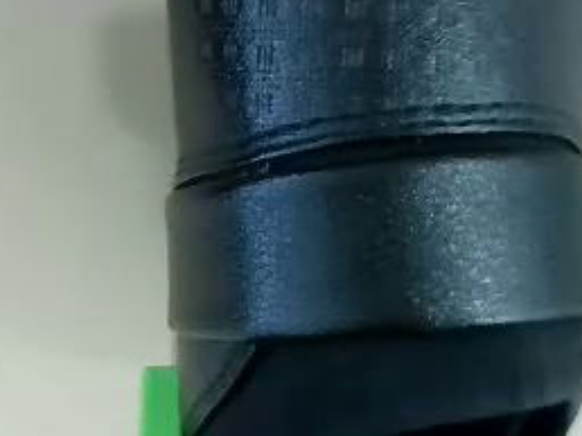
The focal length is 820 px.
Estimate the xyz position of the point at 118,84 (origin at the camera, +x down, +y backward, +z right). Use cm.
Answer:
(-3.3, -19.8, -4.2)

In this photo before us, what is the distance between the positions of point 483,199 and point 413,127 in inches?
0.57

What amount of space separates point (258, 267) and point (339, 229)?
1.2 centimetres

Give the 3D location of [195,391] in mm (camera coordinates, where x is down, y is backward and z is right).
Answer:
(25, -114, -13)

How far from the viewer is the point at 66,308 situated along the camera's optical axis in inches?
9.56

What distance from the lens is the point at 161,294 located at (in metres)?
0.24

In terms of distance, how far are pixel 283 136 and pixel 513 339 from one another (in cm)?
4.0

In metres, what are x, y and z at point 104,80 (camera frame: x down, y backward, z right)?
(-0.034, -0.197, -0.046)

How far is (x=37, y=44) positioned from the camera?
19.1 cm

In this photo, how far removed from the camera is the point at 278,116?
0.11 m

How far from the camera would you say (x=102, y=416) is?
273mm

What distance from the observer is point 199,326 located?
4.38 inches

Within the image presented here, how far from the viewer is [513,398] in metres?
0.10

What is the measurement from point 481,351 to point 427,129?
0.03 metres

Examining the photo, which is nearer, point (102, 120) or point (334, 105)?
point (334, 105)

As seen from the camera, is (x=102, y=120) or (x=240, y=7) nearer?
(x=240, y=7)

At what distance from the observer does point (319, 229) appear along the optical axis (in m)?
0.10

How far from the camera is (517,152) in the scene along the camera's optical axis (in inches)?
4.42

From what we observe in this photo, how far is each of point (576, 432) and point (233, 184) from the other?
219mm

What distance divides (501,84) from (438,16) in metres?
0.01
